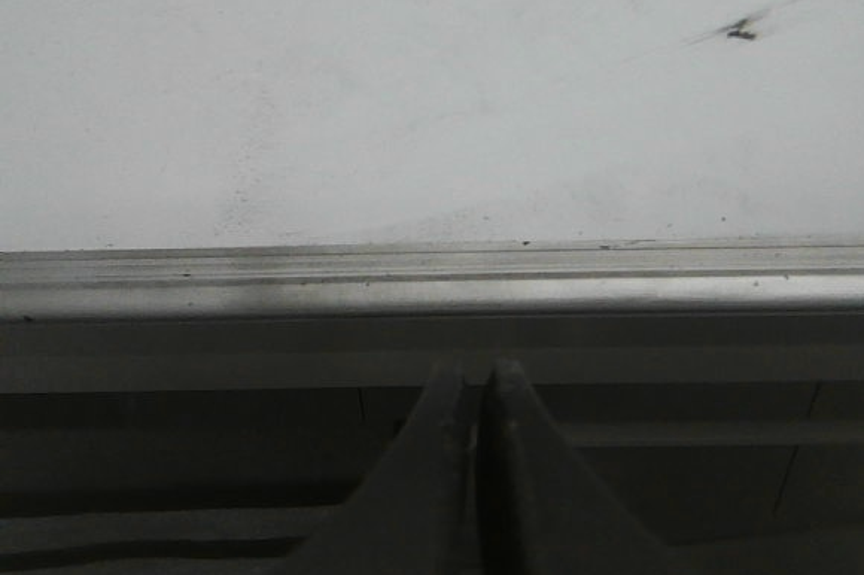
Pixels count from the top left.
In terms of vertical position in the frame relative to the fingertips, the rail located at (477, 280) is further up.
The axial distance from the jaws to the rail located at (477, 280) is 8.7 cm.
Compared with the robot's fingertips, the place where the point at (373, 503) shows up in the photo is lower.
